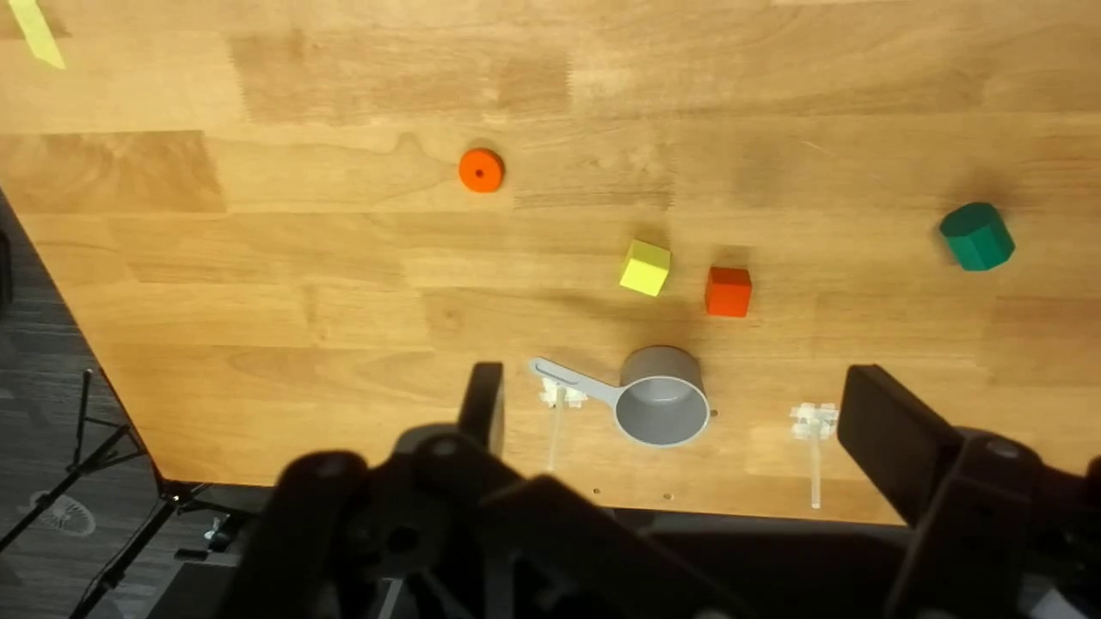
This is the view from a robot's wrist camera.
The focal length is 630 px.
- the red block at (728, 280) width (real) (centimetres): 3.6
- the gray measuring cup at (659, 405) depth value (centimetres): 62.5
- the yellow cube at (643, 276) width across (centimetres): 3.8
